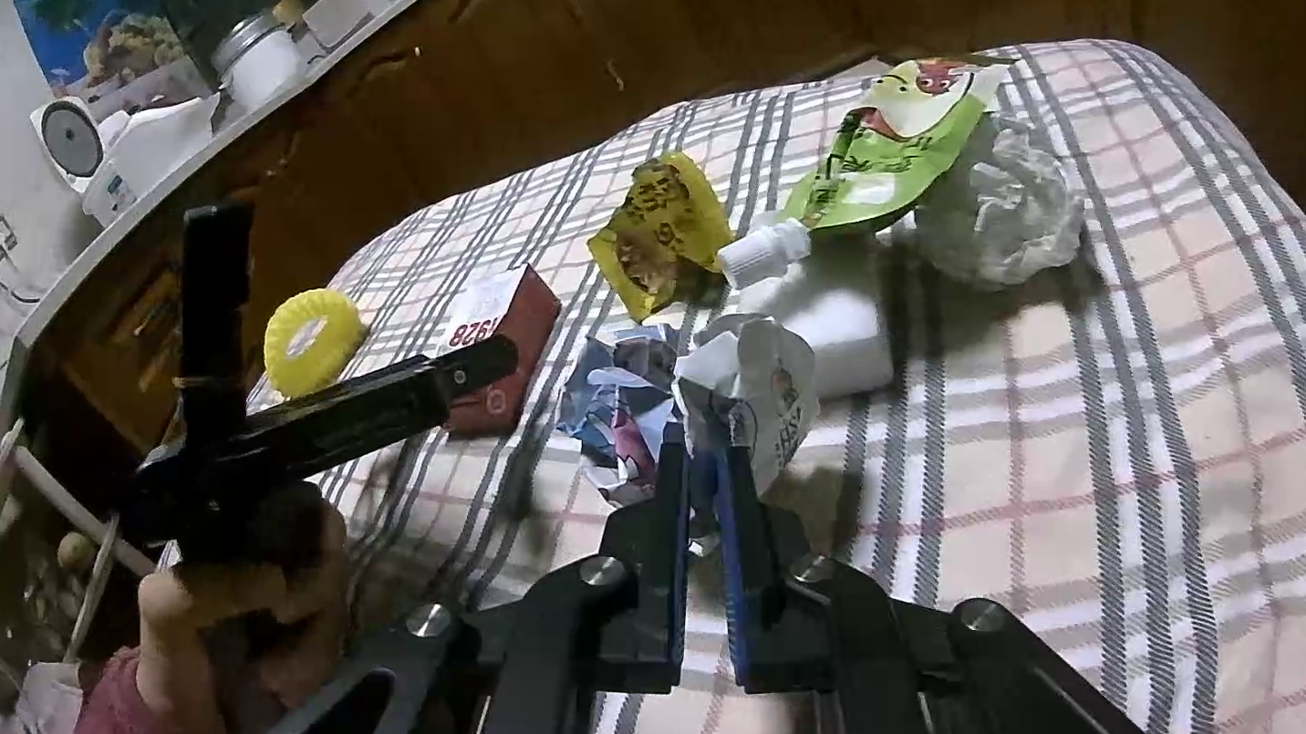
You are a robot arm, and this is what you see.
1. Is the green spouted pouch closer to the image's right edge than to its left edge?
yes
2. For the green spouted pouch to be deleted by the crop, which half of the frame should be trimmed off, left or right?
right
